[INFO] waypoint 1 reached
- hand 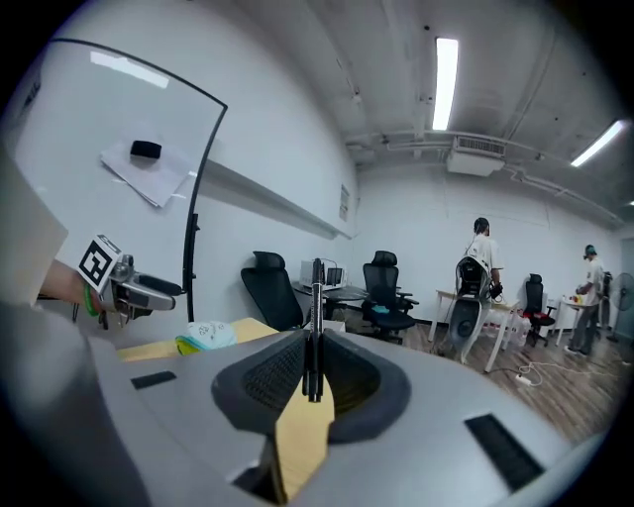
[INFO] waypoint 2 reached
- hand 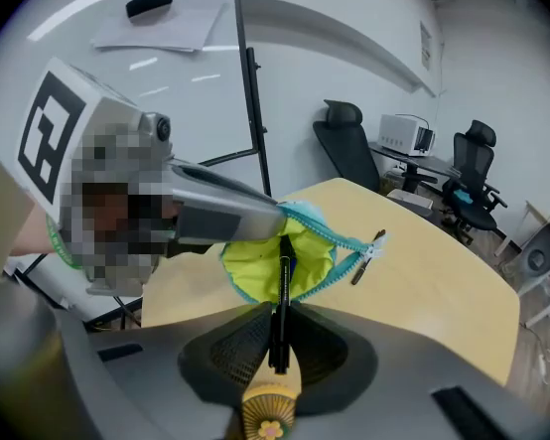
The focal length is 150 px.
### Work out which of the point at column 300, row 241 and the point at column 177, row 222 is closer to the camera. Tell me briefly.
That would be the point at column 177, row 222.

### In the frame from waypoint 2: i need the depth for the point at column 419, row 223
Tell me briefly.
0.26m or so.

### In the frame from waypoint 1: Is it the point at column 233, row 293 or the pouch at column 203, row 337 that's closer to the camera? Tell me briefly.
It's the pouch at column 203, row 337.

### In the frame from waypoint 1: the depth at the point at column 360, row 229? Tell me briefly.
The point at column 360, row 229 sits about 2.97m away.

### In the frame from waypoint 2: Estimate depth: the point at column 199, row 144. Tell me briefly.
The camera is 0.39m from the point at column 199, row 144.

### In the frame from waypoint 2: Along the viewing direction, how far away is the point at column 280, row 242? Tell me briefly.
The point at column 280, row 242 sits about 0.13m away.

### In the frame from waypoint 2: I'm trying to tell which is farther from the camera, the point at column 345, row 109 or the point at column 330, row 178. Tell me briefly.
The point at column 330, row 178, it's more distant.

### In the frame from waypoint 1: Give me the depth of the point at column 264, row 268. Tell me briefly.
Approximately 1.08m.

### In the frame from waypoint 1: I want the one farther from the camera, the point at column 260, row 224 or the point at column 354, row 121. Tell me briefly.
The point at column 354, row 121 is deeper.

